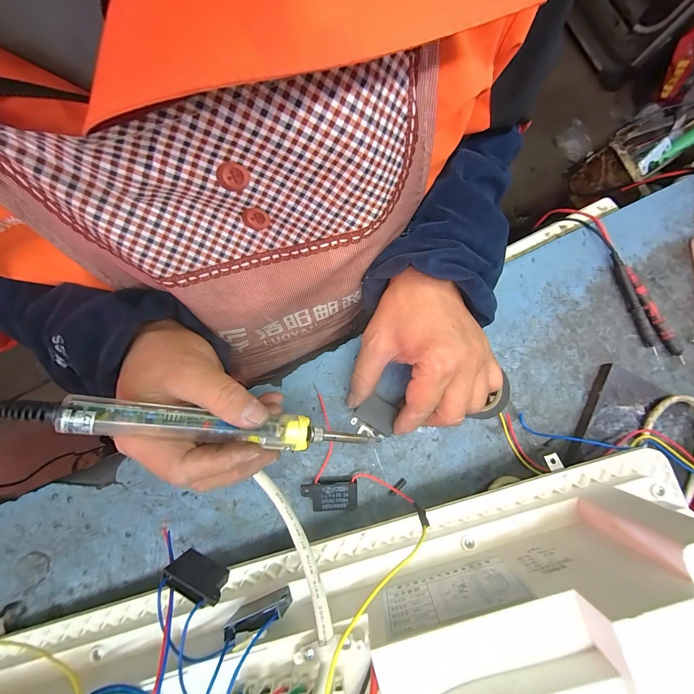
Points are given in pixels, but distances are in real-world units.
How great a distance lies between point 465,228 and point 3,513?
438 millimetres

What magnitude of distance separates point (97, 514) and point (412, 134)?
1.219 feet

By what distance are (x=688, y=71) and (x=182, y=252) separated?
2086 millimetres

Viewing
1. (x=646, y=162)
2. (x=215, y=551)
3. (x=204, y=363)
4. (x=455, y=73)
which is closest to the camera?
(x=455, y=73)

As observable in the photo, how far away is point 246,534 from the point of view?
0.261m

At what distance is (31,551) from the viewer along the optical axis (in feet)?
0.823

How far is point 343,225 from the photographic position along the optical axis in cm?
20.7

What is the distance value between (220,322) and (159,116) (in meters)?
0.133

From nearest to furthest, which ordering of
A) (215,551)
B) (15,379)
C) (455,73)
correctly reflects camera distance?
(455,73), (215,551), (15,379)

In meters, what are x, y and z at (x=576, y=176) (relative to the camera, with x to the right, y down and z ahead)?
(0.395, -0.293, 0.532)

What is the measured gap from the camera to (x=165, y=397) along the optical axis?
0.202 m

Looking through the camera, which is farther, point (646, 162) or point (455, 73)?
point (646, 162)

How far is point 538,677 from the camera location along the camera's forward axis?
15.5cm

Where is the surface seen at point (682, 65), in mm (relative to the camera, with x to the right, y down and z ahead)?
(1352, -1132, 1242)

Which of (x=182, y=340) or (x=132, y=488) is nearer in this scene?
(x=182, y=340)

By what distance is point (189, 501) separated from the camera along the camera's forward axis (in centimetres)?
26.3

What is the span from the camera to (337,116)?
0.501 ft

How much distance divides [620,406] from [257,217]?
35.2cm

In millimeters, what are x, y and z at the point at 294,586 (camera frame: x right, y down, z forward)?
(-37, 168, 216)

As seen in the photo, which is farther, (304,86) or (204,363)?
(204,363)

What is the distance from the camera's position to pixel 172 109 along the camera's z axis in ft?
0.438

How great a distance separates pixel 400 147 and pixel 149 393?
22.0 cm

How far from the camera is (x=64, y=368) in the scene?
23.2 centimetres
